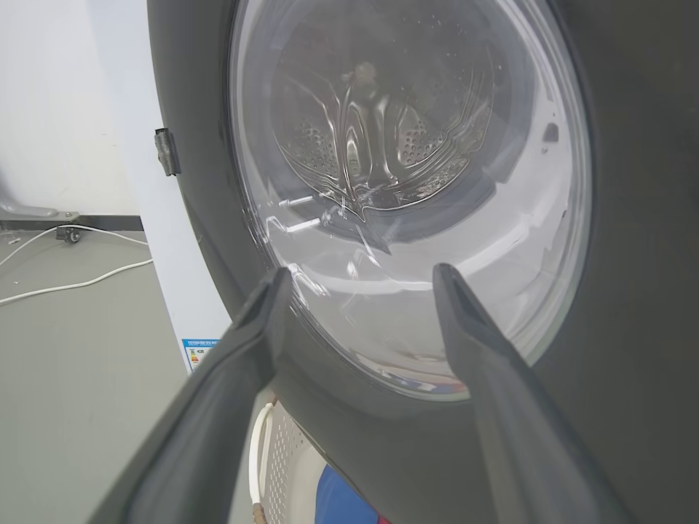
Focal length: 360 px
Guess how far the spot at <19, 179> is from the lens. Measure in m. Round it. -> about 1.01 m
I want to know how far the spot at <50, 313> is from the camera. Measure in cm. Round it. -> about 83 cm
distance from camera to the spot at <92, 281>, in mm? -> about 926 mm
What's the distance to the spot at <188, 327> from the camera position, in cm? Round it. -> about 56 cm
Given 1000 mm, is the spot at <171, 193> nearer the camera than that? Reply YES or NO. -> YES
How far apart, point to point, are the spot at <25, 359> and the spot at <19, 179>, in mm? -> about 584 mm
